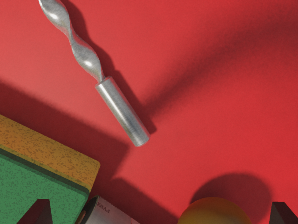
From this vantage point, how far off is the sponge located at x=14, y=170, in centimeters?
13.2cm

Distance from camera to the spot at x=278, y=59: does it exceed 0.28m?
no

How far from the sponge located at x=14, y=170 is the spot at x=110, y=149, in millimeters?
52mm

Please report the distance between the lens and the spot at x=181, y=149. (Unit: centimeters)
16.6cm

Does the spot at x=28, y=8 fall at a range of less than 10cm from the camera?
no

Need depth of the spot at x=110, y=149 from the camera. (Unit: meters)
0.166m

